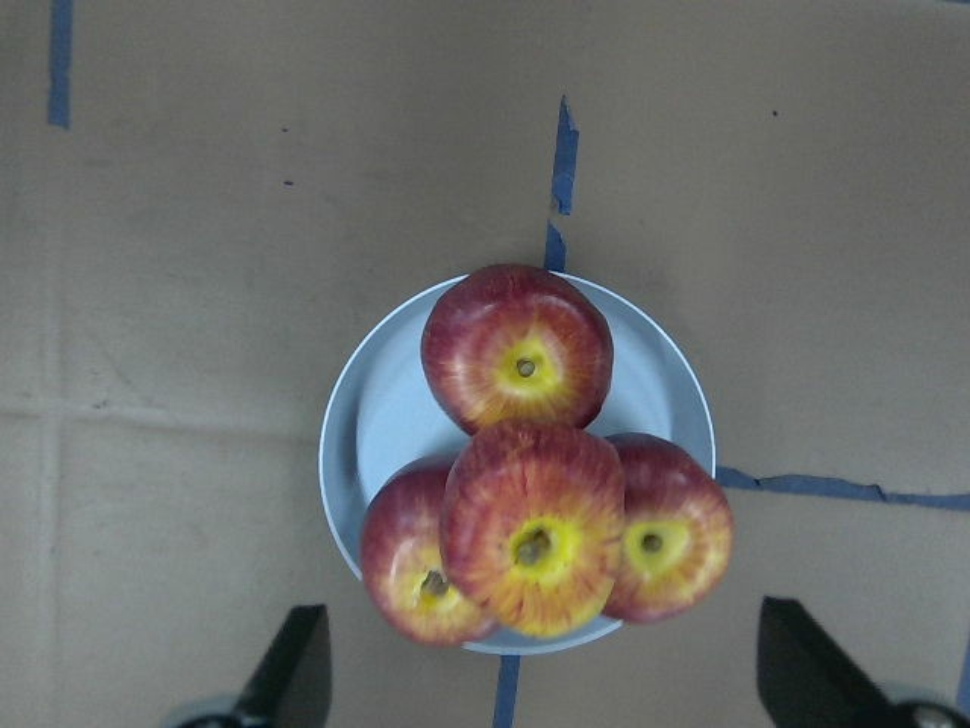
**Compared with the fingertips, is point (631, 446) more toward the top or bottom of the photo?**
top

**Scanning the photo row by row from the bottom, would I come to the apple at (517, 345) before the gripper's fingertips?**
no

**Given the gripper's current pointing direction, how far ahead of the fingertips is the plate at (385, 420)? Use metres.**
0.177 metres

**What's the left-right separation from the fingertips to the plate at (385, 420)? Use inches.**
left by 2.5 inches

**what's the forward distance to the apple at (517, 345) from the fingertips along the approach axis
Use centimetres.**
11.1 centimetres

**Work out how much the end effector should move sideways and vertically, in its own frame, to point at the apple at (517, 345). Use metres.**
left by 0.002 metres, up by 0.055 metres

